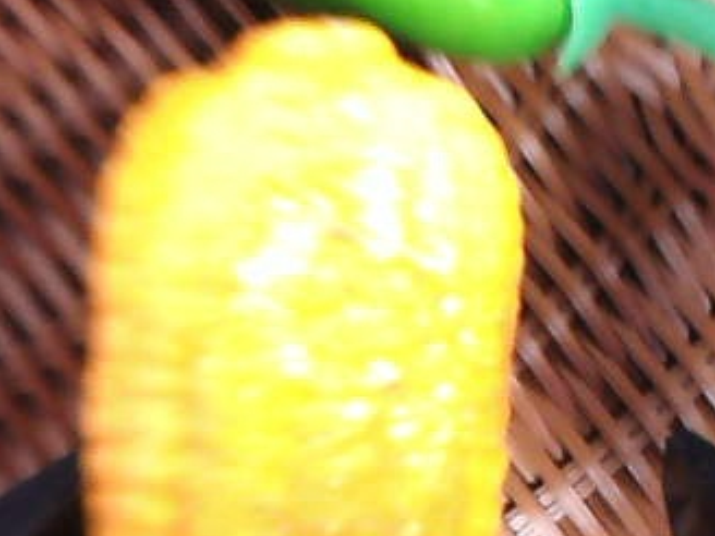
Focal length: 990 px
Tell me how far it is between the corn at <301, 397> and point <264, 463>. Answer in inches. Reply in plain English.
Roughly 0.3 in in a straight line.
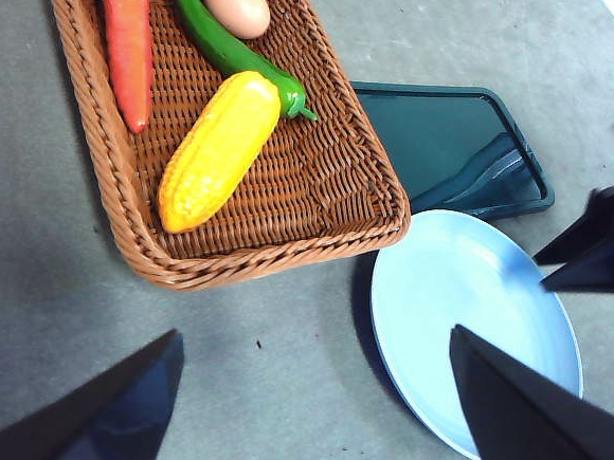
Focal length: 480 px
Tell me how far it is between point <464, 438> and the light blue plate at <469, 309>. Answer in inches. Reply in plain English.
Roughly 4.4 in in a straight line.
